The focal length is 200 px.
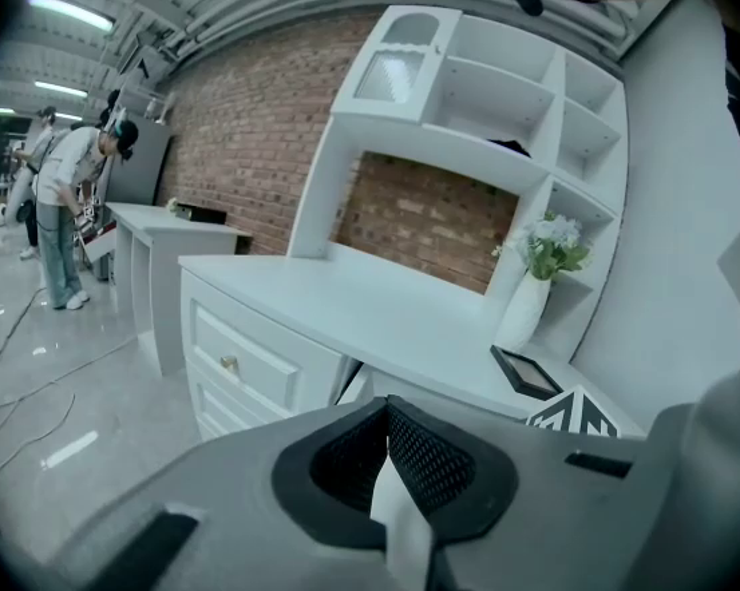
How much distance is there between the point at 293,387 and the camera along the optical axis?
27.8 cm

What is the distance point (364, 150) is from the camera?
739 millimetres

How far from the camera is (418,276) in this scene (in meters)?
0.759

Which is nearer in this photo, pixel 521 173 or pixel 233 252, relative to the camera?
pixel 521 173

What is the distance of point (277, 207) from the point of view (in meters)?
0.953

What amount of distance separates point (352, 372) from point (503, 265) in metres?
0.586

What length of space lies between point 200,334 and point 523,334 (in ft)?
2.131

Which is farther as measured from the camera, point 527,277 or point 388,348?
point 527,277

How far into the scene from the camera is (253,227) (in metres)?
1.012

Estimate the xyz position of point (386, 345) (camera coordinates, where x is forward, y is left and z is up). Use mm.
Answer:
(259, -21, -66)

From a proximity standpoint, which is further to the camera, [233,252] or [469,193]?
[233,252]

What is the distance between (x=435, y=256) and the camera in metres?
0.792

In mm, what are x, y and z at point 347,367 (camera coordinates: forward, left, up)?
(250, 29, -92)

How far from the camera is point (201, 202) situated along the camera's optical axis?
1.114 m

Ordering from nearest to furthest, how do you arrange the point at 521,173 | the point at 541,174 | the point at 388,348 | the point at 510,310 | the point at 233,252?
the point at 388,348 < the point at 510,310 < the point at 541,174 < the point at 521,173 < the point at 233,252

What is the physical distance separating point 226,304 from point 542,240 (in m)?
0.545

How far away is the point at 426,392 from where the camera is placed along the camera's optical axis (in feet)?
0.750

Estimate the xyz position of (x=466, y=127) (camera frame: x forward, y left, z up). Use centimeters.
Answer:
(61.1, -37.1, 66.2)

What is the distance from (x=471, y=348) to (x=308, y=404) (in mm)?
294

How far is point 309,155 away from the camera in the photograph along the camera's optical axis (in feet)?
2.825

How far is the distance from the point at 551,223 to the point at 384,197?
65.5cm

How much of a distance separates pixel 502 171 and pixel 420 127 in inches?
11.58

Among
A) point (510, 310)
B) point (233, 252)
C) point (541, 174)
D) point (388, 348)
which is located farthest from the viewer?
point (233, 252)
